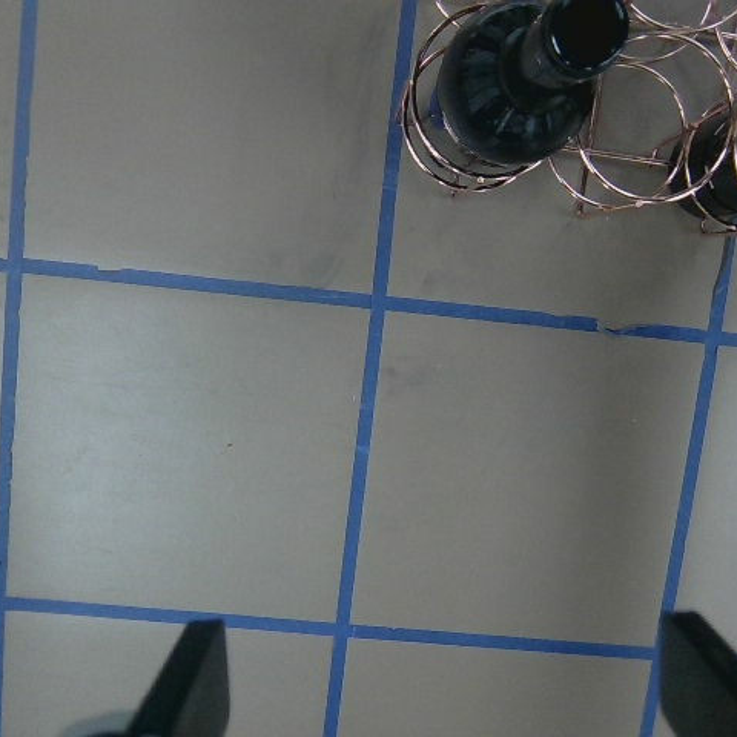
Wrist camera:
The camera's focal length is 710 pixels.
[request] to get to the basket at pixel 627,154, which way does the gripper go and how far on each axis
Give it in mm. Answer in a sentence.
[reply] For the tool tip to get to the basket at pixel 627,154, move it 150 millimetres right, 173 millimetres up and 334 millimetres forward.
